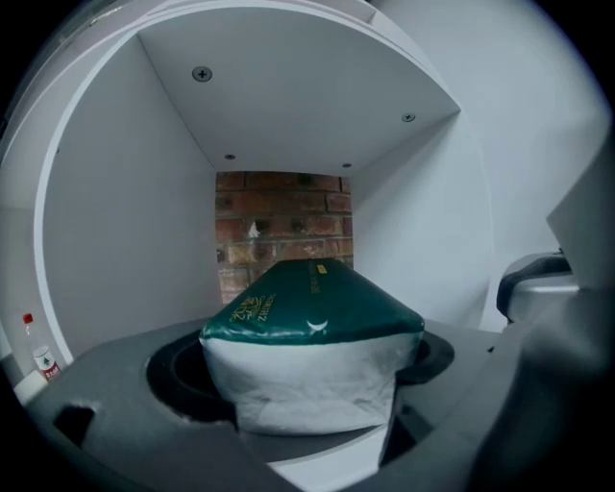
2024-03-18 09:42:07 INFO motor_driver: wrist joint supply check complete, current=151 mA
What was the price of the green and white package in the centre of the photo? The price of the package cannot be determined from the photo.
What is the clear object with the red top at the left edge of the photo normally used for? It is a bottle, which is normally used for holding liquid.
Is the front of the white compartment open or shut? The front of the white compartment is open.
Estimate the extra distance from the camera to the spot at <256, 211> compared with the spot at <303, 340>. About 25.0 centimetres
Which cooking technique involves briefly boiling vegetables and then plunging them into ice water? Blanching
I want to know how far the brick back wall @ <283, 216> is from the camera. About 33.1 centimetres
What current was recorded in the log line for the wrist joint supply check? The recorded current was 151 mA.
Depth-wise, how much farther is the spot at <291, 198> than the spot at <422, 154>? About 20.8 centimetres
